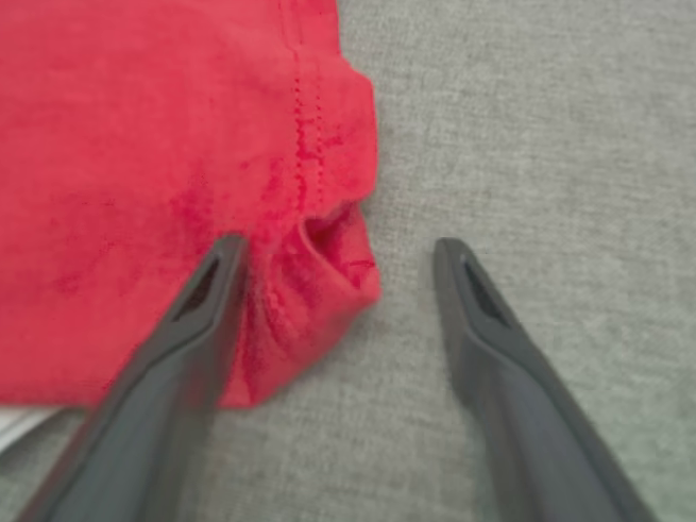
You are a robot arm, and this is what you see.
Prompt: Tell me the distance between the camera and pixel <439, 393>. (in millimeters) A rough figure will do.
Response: The camera is 88 mm from pixel <439, 393>.

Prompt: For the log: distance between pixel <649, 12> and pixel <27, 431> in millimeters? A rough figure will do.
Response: I get 180 mm.

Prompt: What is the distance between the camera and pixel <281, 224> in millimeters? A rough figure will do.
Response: 104 mm.

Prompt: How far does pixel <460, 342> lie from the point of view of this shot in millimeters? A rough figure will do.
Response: About 84 mm from the camera.

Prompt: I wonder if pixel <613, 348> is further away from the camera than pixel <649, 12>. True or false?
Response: False

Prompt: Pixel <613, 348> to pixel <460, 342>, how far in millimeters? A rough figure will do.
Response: Close to 28 mm.

